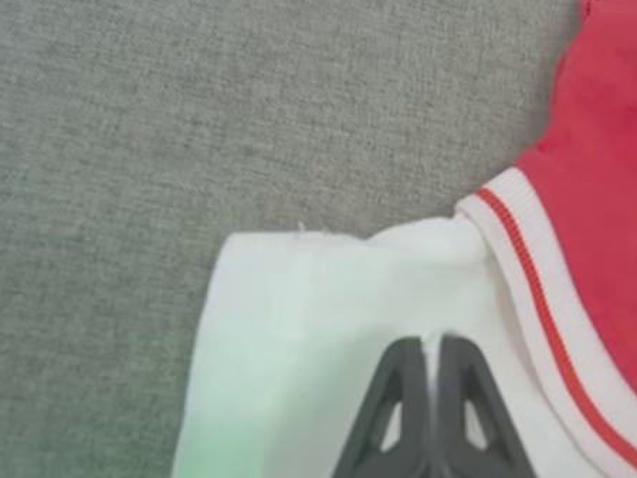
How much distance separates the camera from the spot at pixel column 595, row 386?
Depth: 11.9 centimetres.
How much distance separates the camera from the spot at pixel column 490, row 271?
Depth: 12.5 centimetres.
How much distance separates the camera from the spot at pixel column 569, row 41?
Depth: 16.1 centimetres.
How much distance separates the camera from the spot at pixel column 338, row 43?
Depth: 15.3 centimetres.
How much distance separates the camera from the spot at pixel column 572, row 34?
Depth: 16.3 centimetres.
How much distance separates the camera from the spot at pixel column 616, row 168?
Depth: 14.3 centimetres.
